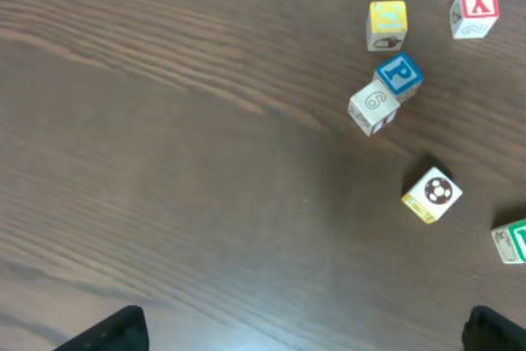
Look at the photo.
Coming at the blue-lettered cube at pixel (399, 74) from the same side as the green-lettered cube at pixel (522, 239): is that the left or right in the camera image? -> right
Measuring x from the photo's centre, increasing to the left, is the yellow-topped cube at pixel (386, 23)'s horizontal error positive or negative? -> negative
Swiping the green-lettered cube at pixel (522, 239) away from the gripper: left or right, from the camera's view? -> right
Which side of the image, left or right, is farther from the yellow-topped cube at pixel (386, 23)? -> left
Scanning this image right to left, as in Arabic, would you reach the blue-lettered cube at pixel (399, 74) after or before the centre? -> before
